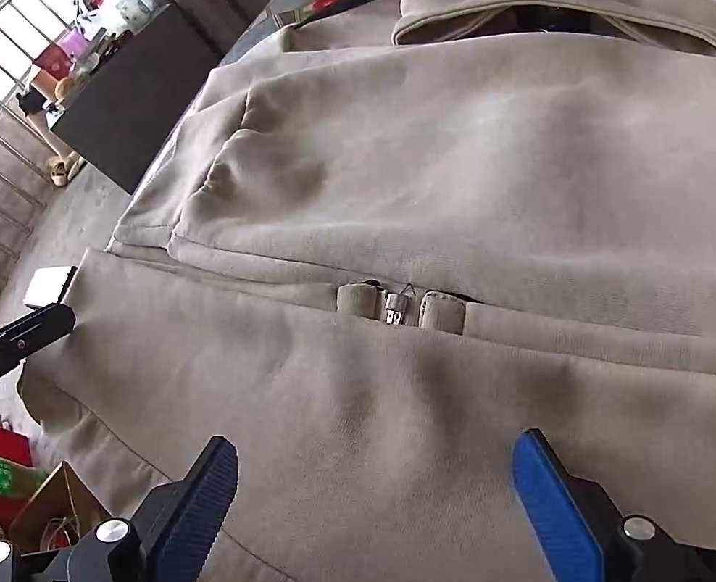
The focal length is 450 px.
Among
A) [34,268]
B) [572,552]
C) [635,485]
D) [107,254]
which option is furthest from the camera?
[34,268]

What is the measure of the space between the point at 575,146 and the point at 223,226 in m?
0.154

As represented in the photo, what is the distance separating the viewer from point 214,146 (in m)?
0.245

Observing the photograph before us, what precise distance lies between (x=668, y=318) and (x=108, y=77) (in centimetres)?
150.8

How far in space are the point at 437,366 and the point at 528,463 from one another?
1.62 inches

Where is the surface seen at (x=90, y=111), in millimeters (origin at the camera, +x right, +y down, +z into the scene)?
(-842, -581, 1143)

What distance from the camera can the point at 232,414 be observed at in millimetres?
161

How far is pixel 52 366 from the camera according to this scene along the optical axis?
0.735ft

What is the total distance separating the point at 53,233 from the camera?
1686 mm

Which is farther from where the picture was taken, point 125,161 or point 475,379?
point 125,161

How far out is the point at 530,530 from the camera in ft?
0.325

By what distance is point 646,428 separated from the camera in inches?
3.75

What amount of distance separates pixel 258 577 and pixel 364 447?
5.8 cm

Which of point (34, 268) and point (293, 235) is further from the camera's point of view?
point (34, 268)

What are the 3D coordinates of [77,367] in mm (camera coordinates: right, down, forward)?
(-161, 41, 217)

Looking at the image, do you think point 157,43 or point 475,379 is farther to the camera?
point 157,43

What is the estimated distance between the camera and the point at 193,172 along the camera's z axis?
24.3cm

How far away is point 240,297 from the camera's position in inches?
6.98

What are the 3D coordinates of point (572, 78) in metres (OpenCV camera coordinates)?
(0.096, -0.099, 0.169)

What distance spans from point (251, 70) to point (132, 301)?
189mm

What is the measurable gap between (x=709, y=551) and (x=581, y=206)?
116 mm

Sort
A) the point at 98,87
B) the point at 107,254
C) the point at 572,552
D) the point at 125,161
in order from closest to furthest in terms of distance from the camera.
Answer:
the point at 572,552, the point at 107,254, the point at 98,87, the point at 125,161

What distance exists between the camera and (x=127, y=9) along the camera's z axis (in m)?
1.107
